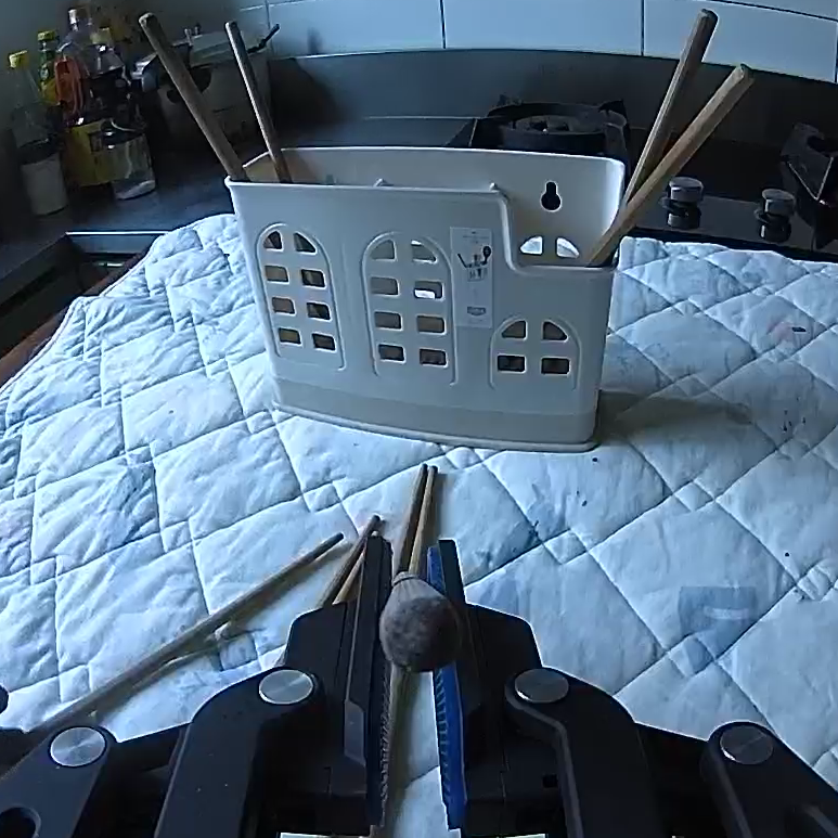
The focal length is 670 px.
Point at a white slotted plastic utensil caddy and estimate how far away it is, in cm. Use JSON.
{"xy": [429, 293], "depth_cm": 31.7}
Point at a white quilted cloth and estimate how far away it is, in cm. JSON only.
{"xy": [796, 537], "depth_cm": 28.0}
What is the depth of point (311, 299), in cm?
34.3
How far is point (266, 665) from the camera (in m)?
0.257
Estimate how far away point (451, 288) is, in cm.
31.1
